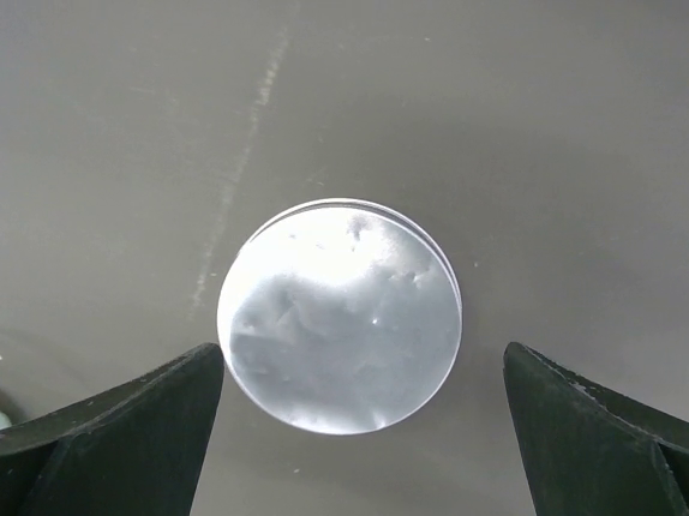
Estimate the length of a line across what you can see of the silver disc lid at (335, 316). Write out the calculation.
Physical size ≈ 8.4 cm
Edge pixels: (217, 316), (461, 316)
Apparent size = 461 - 217 = 244 px
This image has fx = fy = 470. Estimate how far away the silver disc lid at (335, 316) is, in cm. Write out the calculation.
Distance from the camera = focal length · physical size / apparent size = 470 · 8.4 / 244 = 16.2 cm
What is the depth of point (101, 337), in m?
0.171
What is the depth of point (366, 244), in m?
0.151
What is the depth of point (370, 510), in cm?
19.4
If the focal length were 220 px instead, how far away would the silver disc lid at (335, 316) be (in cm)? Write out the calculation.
Distance from the camera = focal length · physical size / apparent size = 220 · 8.4 / 244 = 7.6 cm
